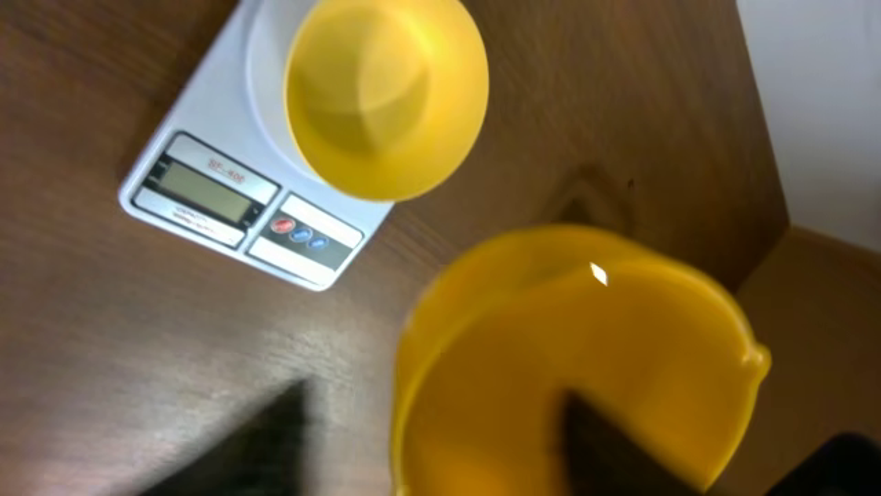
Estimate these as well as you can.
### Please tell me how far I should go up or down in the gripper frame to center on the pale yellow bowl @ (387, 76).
You'd move 46 mm up.

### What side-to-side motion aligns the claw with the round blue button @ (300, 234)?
About 99 mm to the left.

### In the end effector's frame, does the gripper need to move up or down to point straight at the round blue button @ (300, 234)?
You'd move down.

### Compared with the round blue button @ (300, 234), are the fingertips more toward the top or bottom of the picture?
The fingertips are nearer the bottom of the picture than the round blue button @ (300, 234).

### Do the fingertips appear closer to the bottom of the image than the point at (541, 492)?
No.

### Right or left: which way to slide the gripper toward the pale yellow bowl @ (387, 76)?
I'm going with left.

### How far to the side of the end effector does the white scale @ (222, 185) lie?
My estimate is 135 mm to the left.

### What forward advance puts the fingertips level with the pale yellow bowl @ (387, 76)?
Close to 224 mm.

